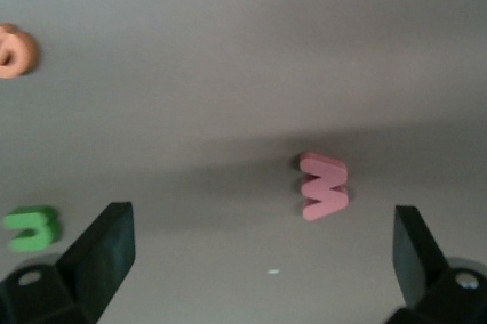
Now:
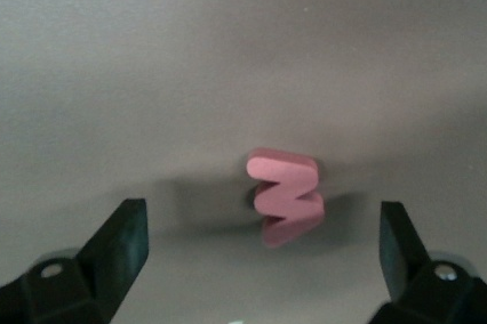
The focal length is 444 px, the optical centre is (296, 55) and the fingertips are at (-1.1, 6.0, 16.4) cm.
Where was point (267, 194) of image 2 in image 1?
[310, 184]
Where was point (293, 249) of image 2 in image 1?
[325, 222]
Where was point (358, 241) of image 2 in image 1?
[381, 216]
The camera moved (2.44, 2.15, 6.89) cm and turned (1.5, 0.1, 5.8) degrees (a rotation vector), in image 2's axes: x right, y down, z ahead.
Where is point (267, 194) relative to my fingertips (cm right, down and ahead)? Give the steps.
Same point in image 1: (310, 184)
Lens distortion: small
Without the rotation = (310, 184) rotated by (-1.5, -0.1, -5.8) degrees = (323, 195)
Parallax in x = 323 - 267 = 56 px
Pixels from centre = 323 - 296 = 27 px
Depth = (focal length · move right - pixels from centre · move ahead) / parallax = (444 · 2.44 - 27 · 6.89) / 56 = (1083.36 - 186.03) / 56 = 897.33 / 56 = 16.0 cm
Right of the camera = (x - centre x) · depth / focal length = (267 - 296) · 16.0 / 444 = -1.0 cm
Down from the camera = (y - centre y) · depth / focal length = (194 - 55) · 16.0 / 444 = 5.0 cm
Offset = (right, down, depth) - fingertips = (-1.0, 5.0, 16.0) - (-1.1, 6.0, 16.4) = (0.1, -1.0, -0.4) cm
If I closed now, would that point be between the fingertips? yes
